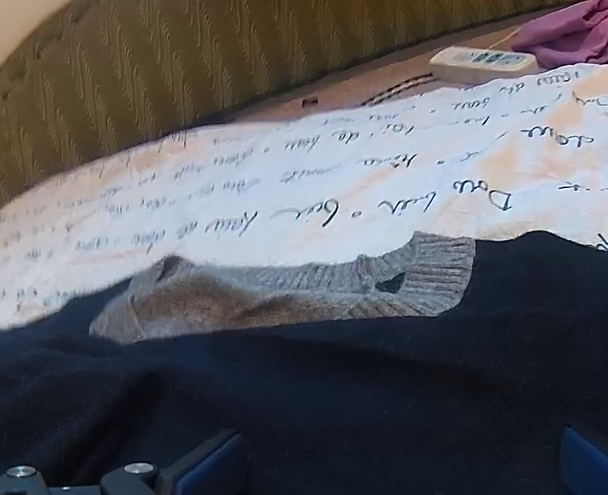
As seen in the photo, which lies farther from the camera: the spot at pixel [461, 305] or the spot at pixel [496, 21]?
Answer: The spot at pixel [496, 21].
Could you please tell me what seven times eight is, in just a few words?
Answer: It is fifty-six
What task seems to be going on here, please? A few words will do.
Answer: Handling or folding a garment
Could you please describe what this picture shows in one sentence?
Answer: A dark knitted garment with a grey ribbed section lies on a white and peach fabric printed with script, with a patterned olive-brown surface, a pale device and some purple cloth behind it.
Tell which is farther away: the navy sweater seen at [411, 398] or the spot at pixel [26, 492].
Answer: The navy sweater seen at [411, 398].
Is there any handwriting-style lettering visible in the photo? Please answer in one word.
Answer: Yes
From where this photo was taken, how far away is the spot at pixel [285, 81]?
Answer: 1.021 meters.
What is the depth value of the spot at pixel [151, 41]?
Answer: 0.909 meters.
